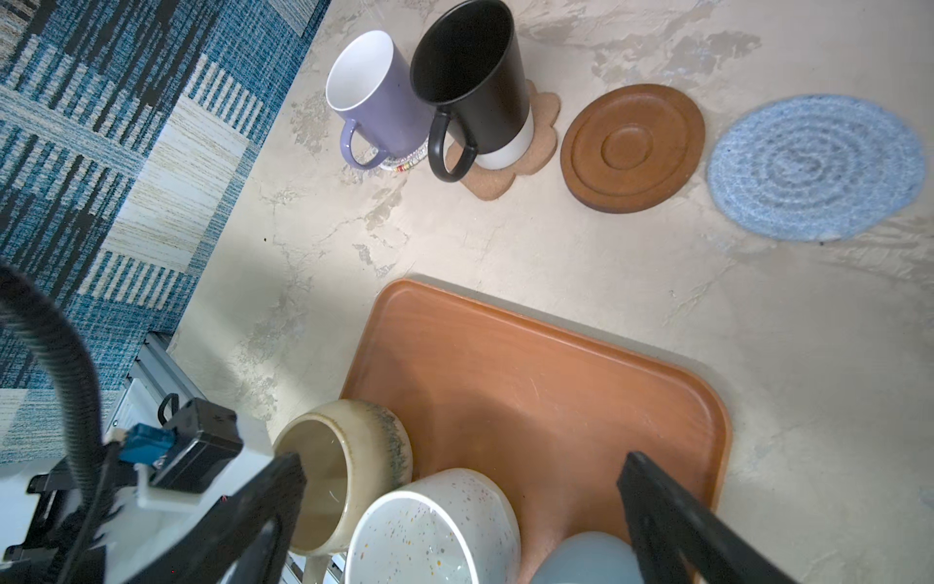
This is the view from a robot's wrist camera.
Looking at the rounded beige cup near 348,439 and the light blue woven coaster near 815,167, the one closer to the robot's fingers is the rounded beige cup.
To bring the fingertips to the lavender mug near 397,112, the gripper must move 0.062 m left, 0.086 m up and 0.318 m forward.
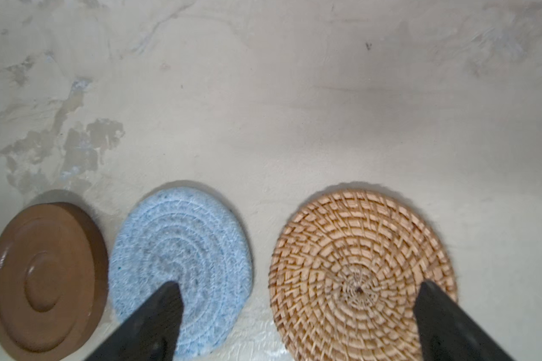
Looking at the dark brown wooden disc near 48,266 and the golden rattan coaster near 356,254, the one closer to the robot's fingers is the golden rattan coaster.
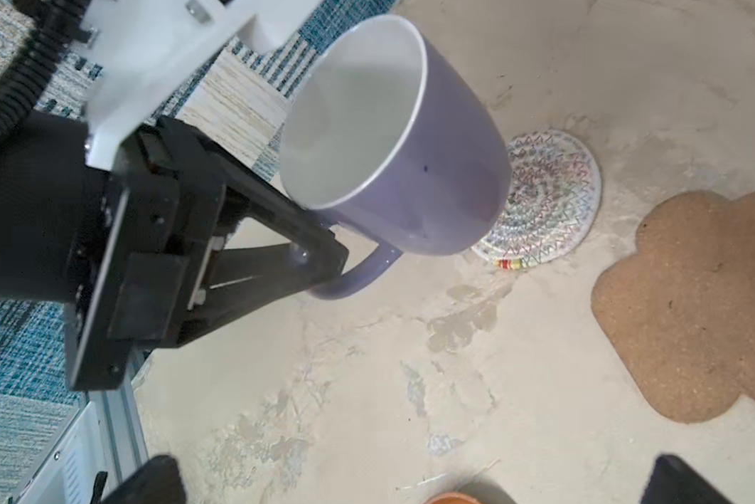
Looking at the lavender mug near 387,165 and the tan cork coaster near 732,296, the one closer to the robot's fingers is the lavender mug.
